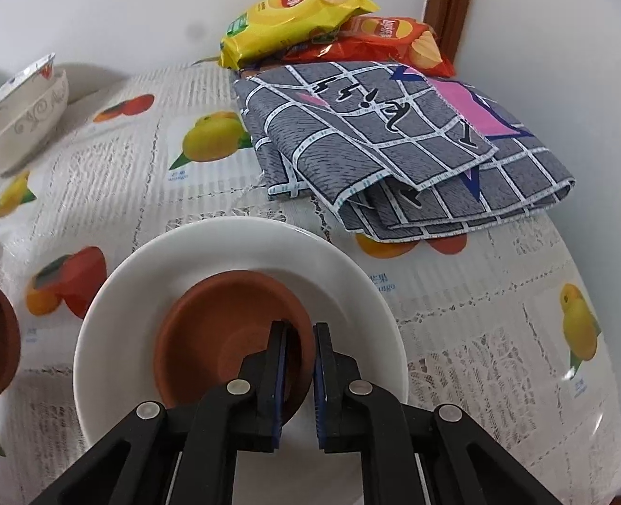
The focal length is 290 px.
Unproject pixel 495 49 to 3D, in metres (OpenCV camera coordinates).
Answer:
(0.294, -0.319, 0.304)

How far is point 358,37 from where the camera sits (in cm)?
26.5

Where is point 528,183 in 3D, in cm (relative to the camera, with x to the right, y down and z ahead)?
(17.9, -5.7, 18.4)

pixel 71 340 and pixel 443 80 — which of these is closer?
pixel 71 340

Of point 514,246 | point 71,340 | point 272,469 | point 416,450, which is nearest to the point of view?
point 416,450

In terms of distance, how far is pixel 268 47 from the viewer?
265 millimetres

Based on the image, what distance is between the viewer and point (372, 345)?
0.101 meters

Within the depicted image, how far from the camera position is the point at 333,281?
0.373 ft

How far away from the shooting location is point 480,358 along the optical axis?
143mm

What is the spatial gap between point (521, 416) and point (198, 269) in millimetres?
199

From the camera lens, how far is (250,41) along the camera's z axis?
0.256 metres

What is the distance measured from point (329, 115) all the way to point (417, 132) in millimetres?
74

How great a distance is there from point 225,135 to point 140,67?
0.283 meters

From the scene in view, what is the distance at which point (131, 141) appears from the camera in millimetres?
231

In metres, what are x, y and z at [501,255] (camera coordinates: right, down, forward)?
(0.142, 0.001, 0.182)

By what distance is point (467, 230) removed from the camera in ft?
0.595

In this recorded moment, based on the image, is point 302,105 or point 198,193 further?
point 198,193

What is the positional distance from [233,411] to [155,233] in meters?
0.148

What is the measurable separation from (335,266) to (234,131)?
0.182m

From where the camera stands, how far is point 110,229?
0.583ft

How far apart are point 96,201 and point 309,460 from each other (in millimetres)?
239

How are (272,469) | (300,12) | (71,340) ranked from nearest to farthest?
1. (272,469)
2. (71,340)
3. (300,12)

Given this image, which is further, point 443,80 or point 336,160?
point 443,80
